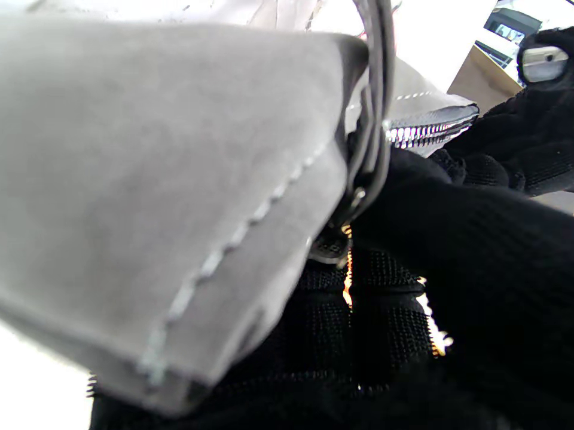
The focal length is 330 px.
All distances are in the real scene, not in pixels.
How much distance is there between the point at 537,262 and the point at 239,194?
5.8 cm

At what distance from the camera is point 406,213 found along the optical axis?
2.85 inches

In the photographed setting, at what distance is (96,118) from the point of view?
0.077 metres

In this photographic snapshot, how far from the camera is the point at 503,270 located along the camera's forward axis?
53 millimetres

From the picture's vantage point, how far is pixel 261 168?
0.252 ft

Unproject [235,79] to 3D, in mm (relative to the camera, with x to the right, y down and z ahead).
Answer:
(-13, -35, 86)

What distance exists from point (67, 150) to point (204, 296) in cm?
4.4

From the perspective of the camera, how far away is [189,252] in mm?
68

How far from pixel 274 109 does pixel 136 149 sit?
0.110 ft

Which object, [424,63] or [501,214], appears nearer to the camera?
[501,214]

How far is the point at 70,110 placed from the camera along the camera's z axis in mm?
78

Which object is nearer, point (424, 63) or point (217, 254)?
point (217, 254)

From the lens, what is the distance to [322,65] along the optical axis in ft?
0.286

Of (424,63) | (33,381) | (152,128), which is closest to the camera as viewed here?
(152,128)

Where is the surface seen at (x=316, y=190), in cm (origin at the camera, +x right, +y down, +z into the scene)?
(0.7, -0.6, 7.8)

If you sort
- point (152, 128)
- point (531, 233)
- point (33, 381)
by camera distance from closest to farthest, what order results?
point (531, 233)
point (152, 128)
point (33, 381)

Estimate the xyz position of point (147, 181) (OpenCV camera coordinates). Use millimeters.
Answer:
(-30, -7, 73)

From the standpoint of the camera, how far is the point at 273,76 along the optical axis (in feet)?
0.280

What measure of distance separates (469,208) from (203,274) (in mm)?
55

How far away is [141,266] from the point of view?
0.067m

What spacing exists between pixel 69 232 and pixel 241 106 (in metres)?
0.047

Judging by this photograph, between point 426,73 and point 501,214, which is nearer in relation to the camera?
point 501,214
